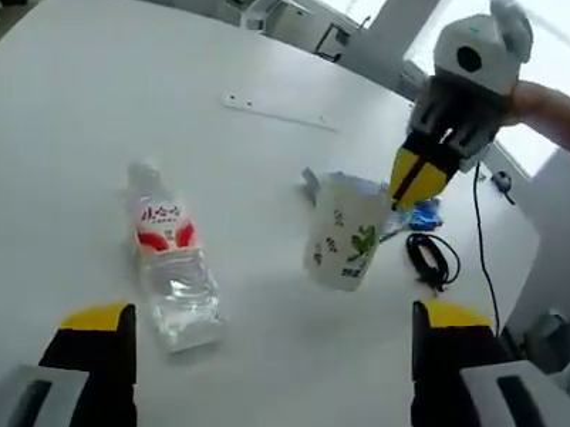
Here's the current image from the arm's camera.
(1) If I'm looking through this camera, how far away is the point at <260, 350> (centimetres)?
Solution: Maybe 24.7 cm.
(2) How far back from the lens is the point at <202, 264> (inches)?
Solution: The point at <202, 264> sits about 8.8 in away.
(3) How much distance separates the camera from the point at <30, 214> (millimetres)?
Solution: 200 mm from the camera.
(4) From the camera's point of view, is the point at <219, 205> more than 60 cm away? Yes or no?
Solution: No.
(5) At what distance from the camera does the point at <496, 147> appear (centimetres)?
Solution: The depth is 196.9 cm.
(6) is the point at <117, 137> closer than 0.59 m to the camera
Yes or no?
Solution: Yes.
